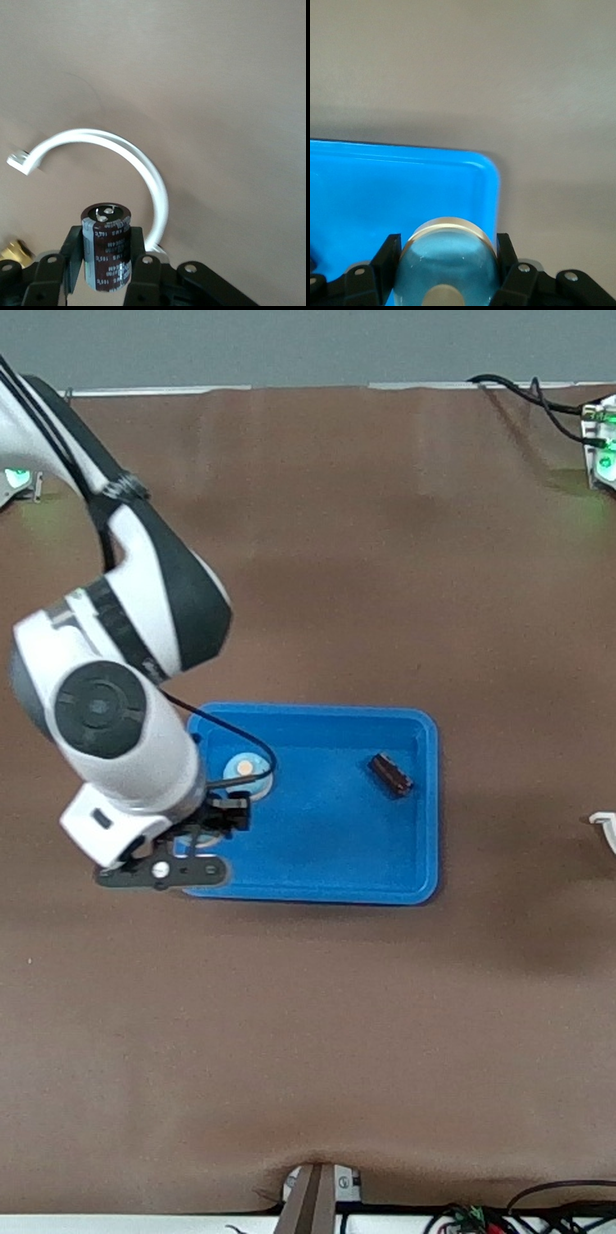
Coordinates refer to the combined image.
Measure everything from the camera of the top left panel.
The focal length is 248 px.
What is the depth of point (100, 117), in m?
0.246
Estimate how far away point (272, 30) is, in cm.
18.7
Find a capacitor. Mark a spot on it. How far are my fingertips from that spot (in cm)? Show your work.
Where the fingertips would meet: pixel (105, 249), depth ≈ 16.4 cm
Capacitor: pixel (106, 245), depth ≈ 13.9 cm
Ahead = object depth - fingertip depth = 13.9 - 16.4 = -2.5 cm
Right of the fingertips ≈ 0.2 cm
Down from the fingertips ≈ -1.2 cm
Total distance = sqrt(ahead^2 + right^2 + down^2) = sqrt((-2.5)^2 + 0.2^2 + (-1.2)^2) = 2.8 cm
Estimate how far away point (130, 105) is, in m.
0.234
